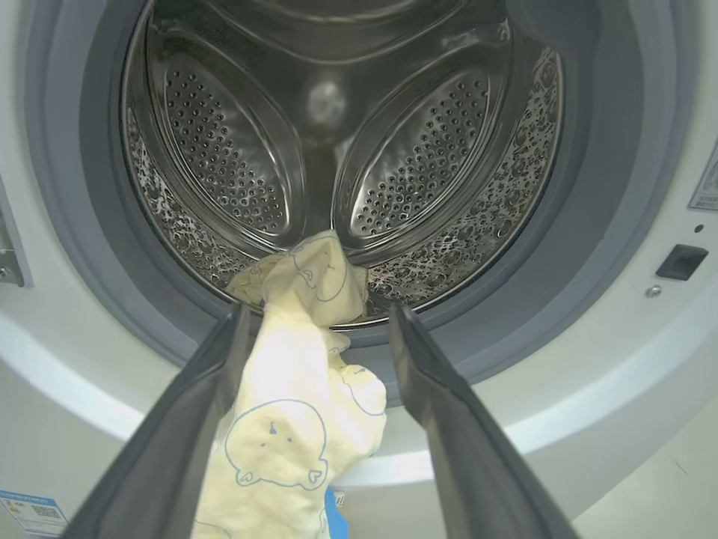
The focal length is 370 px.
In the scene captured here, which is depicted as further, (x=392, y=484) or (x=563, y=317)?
(x=392, y=484)

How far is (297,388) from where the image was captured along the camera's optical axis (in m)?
0.243

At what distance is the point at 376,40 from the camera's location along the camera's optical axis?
462mm

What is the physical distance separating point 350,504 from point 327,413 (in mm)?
154

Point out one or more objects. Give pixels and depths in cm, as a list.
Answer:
- clothes (286, 427): 23.9 cm
- grey gasket (85, 225): 18.6 cm

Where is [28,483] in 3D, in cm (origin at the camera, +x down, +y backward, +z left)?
(19.5, -28.9, 29.7)

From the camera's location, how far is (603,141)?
224mm

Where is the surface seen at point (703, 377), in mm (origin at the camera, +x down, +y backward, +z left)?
(79, -283, -251)

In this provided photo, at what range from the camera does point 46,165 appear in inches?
6.52

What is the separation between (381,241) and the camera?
62.6 centimetres

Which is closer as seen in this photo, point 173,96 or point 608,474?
point 608,474

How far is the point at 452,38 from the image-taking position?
1.584 ft

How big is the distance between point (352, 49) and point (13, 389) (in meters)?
0.498

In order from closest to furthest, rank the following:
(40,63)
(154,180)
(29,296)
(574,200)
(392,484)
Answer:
(40,63) < (29,296) < (574,200) < (392,484) < (154,180)

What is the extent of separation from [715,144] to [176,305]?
1.114 feet

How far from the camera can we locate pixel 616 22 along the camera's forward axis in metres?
0.172

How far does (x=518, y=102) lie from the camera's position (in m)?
0.514

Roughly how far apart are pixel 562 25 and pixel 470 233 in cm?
33.1
